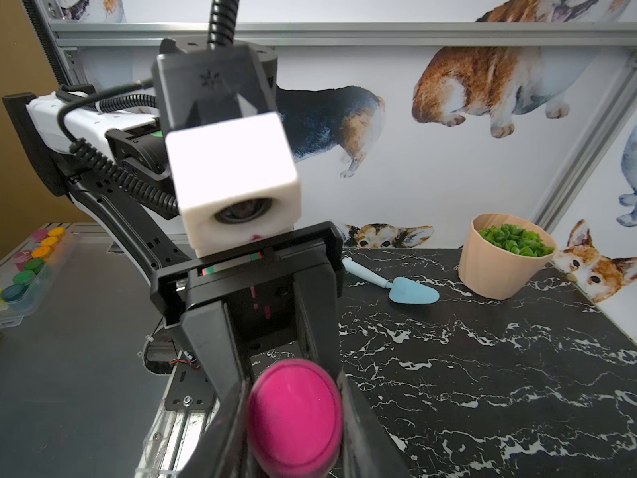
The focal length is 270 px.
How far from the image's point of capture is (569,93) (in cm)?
55.1

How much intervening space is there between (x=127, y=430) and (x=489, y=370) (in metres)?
0.55

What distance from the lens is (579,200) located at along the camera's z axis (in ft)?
2.07

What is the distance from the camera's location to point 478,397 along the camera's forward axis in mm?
418

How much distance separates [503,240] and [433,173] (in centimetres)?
19.1

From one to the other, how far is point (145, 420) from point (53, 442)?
0.12m

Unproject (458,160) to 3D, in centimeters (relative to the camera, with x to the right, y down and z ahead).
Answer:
(29.8, -15.7, 60.9)

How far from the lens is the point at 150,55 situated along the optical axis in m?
0.47

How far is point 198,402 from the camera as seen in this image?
0.37m

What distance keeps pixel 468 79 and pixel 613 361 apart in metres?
0.51

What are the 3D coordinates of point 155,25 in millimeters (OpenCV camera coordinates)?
(-275, -335, 431)

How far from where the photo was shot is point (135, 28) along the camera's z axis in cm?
43.0

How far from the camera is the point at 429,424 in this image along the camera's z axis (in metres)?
0.39

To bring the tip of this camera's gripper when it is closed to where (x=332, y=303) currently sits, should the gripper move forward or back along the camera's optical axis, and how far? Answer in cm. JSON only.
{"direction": "forward", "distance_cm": 2.8}

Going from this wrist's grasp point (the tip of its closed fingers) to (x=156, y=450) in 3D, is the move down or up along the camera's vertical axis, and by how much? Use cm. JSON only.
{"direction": "down", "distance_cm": 20.5}

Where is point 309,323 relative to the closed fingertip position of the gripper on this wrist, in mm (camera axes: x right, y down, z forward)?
(3, -17, 24)

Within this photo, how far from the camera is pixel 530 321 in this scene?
53.0 centimetres

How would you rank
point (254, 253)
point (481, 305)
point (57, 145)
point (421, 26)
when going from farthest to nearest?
point (481, 305) → point (421, 26) → point (57, 145) → point (254, 253)

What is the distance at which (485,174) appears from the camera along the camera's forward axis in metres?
0.63

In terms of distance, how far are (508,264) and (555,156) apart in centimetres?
29.1

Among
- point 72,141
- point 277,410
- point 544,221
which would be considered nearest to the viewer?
point 277,410

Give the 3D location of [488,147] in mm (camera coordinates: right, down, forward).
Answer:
(353, -179, 597)

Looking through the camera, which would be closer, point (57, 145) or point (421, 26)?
point (57, 145)

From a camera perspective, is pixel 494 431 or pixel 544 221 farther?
pixel 544 221

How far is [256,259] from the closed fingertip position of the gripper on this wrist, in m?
0.06

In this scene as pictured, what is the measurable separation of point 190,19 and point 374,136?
0.39m

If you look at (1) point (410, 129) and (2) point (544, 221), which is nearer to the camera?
(1) point (410, 129)
